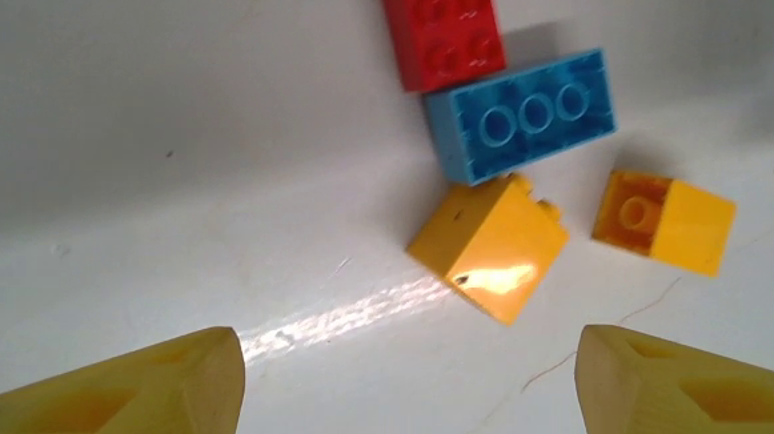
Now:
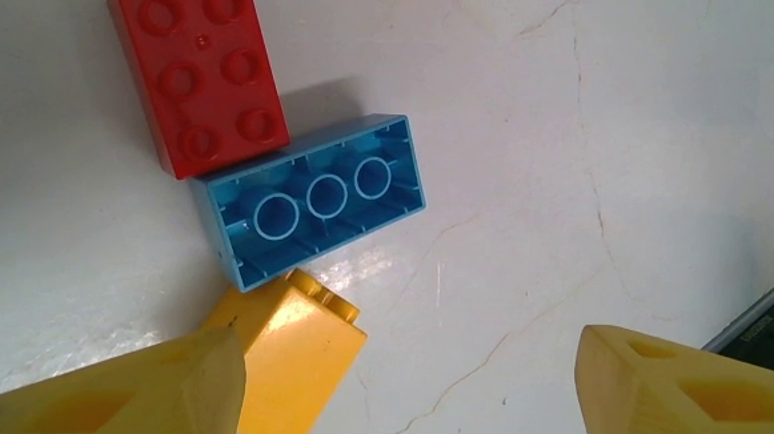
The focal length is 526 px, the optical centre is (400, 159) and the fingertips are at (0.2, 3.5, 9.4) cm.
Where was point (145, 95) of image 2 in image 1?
[404, 22]
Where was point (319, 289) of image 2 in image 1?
[530, 190]
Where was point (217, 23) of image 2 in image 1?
out of view
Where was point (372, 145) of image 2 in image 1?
[571, 74]
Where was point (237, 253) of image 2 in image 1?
[468, 152]
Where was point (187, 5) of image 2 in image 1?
out of view
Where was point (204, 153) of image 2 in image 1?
[445, 69]
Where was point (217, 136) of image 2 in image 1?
[454, 56]
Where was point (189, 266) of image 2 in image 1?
[419, 171]
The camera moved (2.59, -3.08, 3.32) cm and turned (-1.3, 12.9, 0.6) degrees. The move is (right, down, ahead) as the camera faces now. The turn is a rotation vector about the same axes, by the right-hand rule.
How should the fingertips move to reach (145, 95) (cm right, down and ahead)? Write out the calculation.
Match in image 1: (404, 22)
Lens distortion: small
Corrected for the turn = (404, 22) rotated by (1.3, -12.9, -0.6) degrees = (282, 6)
Parallax in x = 282 - 145 = 137 px
Pixels from centre = 282 - 400 = -118 px
Depth = (focal length * move right - pixels from centre * move ahead) / parallax = (526 * 2.59 - (-118) * 3.32) / 137 = (1362.34 - (-391.76)) / 137 = 1754.1 / 137 = 12.8 cm
Right of the camera = (x - centre x) * depth / focal length = (145 - 400) * 12.8 / 526 = -6.2 cm
Down from the camera = (y - centre y) * depth / focal length = (95 - 159) * 12.8 / 526 = -1.6 cm
Offset = (right, down, depth) - fingertips = (-6.2, -1.6, 12.8) - (0.2, 3.5, 9.4) = (-6.4, -5.1, 3.4) cm
Between the fingers? no
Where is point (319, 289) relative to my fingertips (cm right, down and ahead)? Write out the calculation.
Match in image 1: (530, 190)
Lens distortion: small
Corrected for the turn = (530, 190) rotated by (1.3, -12.9, -0.6) degrees = (409, 177)
Parallax in y = 177 - 289 = -112 px
Pixels from centre = 177 - 159 = 18 px
Depth = (focal length * move down - pixels from centre * move ahead) / parallax = (526 * (-3.08) - 18 * 3.32) / (-112) = (-1620.08 - 59.76) / (-112) = -1679.84 / (-112) = 15.0 cm
Right of the camera = (x - centre x) * depth / focal length = (319 - 400) * 15.0 / 526 = -2.3 cm
Down from the camera = (y - centre y) * depth / focal length = (289 - 159) * 15.0 / 526 = 3.7 cm
Offset = (right, down, depth) - fingertips = (-2.3, 3.7, 15.0) - (0.2, 3.5, 9.4) = (-2.5, 0.2, 5.6) cm
Between the fingers? no
